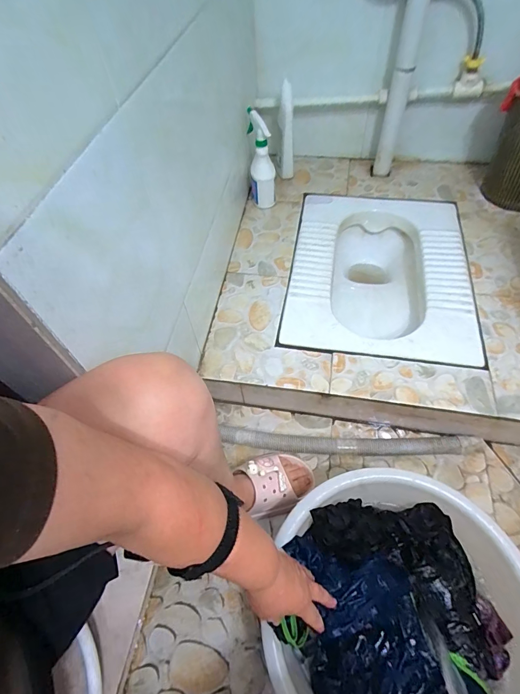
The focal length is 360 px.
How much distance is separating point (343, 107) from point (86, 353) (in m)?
1.021

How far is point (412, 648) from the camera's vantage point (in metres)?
0.496

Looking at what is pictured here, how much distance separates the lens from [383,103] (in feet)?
3.174

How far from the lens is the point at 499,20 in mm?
824

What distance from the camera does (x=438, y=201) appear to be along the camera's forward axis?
1.021 m

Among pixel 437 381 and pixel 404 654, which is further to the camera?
pixel 437 381

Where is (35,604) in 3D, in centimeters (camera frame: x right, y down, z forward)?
(-18.3, 21.0, 29.6)

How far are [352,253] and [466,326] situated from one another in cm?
43.6

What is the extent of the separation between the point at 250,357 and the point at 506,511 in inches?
21.93

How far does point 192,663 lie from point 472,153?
140.3cm

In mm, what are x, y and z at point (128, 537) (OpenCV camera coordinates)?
(-97, 140, 268)

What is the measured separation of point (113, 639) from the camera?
0.546 meters

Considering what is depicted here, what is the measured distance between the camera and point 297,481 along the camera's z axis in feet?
2.203

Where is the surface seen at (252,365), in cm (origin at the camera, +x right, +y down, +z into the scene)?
(-1.6, 3.7, 73.3)

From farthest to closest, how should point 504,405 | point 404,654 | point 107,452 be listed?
point 504,405 → point 404,654 → point 107,452

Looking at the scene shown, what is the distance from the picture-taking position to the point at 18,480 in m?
0.186

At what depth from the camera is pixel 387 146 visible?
1.050m

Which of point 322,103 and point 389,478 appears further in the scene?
point 322,103

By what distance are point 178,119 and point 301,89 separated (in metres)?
0.699

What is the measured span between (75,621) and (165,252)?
42.7 centimetres

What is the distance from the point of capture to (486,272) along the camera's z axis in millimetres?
854

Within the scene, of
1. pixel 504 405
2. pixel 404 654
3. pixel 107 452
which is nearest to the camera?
pixel 107 452

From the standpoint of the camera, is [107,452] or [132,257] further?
[132,257]
